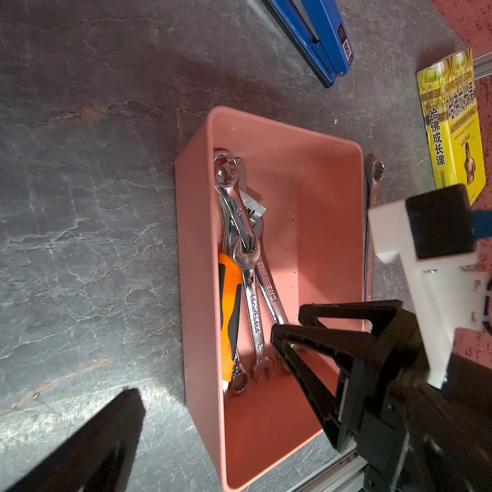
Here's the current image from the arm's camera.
> From the gripper's perspective, how far above or below its aim is the salmon-pink storage box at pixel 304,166? A rough figure will do. Use a full sentence.
Viewed through the wrist-mounted camera, the salmon-pink storage box is displaced vertically from the gripper's boresight by 2 cm up.
> How far ahead along the tool axis is the wrench at pixel 243,257 from the TCP? A rough figure will do. Use a full sentence.
The gripper's remaining advance to be level with the wrench at pixel 243,257 is 16 cm.
> how far is the salmon-pink storage box in front of gripper along the direction its pointing
A rough figure will do. Use a full sentence.
Projected onto the approach axis, the distance from the fingertips to the salmon-pink storage box comes to 24 cm.
> Hey, is the hand aimed at the wrench at pixel 243,257 to within about 2 cm? True or false?
false
